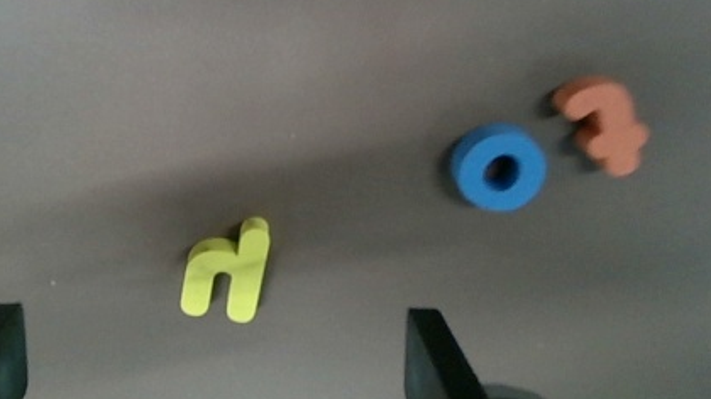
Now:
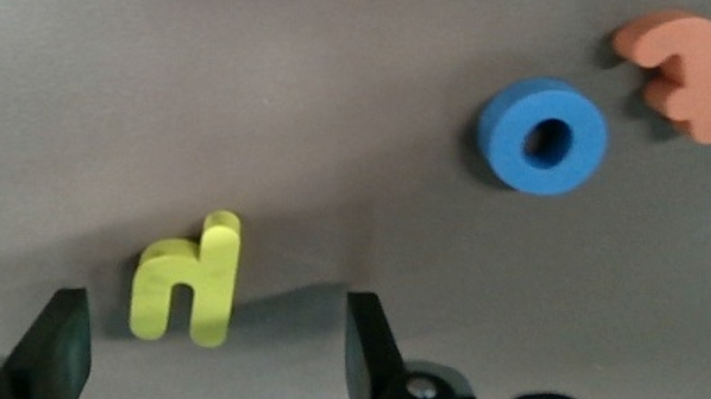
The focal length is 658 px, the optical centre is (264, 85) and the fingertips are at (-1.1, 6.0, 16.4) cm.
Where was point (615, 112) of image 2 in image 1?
[552, 151]
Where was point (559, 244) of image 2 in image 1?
[510, 248]
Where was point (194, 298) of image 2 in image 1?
[231, 283]
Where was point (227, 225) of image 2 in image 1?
[260, 228]
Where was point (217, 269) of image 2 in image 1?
[251, 262]
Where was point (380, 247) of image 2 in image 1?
[375, 246]
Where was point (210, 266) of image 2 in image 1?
[245, 259]
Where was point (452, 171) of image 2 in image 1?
[431, 190]
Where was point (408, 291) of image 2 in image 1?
[398, 282]
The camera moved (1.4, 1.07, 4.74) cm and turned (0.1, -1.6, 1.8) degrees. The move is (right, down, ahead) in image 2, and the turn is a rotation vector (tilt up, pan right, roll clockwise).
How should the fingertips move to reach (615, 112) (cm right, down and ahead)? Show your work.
Same point in image 1: (552, 151)
Lens distortion: small
Corrected for the turn = (552, 151) rotated by (-0.1, 1.6, -1.8) degrees = (576, 144)
Shift in x = 576 - 615 = -39 px
Pixels from centre = 576 - 264 = 312 px
Depth = (focal length × move right - pixels from centre × move ahead) / shift = (658 × 1.4 - 312 × 4.74) / (-39) = (921.2 - 1478.88) / (-39) = -557.68 / (-39) = 14.3 cm
Right of the camera = (x - centre x) × depth / focal length = (615 - 264) × 14.3 / 658 = 7.6 cm
Down from the camera = (y - centre y) × depth / focal length = (112 - 85) × 14.3 / 658 = 0.6 cm
From the fingertips = (right, down, depth) - fingertips = (7.6, 0.6, 14.3) - (-1.1, 6.0, 16.4) = (8.7, -5.4, -2.1) cm
Would the fingertips close on that exact spot? no
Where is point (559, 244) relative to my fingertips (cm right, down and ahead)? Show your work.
Same point in image 1: (510, 248)
Lens distortion: small
Corrected for the turn = (510, 248) rotated by (-0.1, 1.6, -1.8) degrees = (536, 243)
Shift in x = 536 - 559 = -23 px
Pixels from centre = 536 - 264 = 272 px
Depth = (focal length × move right - pixels from centre × move ahead) / shift = (658 × 1.4 - 272 × 4.74) / (-23) = (921.2 - 1289.28) / (-23) = -368.08 / (-23) = 16.0 cm
Right of the camera = (x - centre x) × depth / focal length = (559 - 264) × 16.0 / 658 = 7.2 cm
Down from the camera = (y - centre y) × depth / focal length = (244 - 85) × 16.0 / 658 = 3.9 cm
From the fingertips = (right, down, depth) - fingertips = (7.2, 3.9, 16.0) - (-1.1, 6.0, 16.4) = (8.3, -2.1, -0.4) cm
Would the fingertips close on that exact spot? no
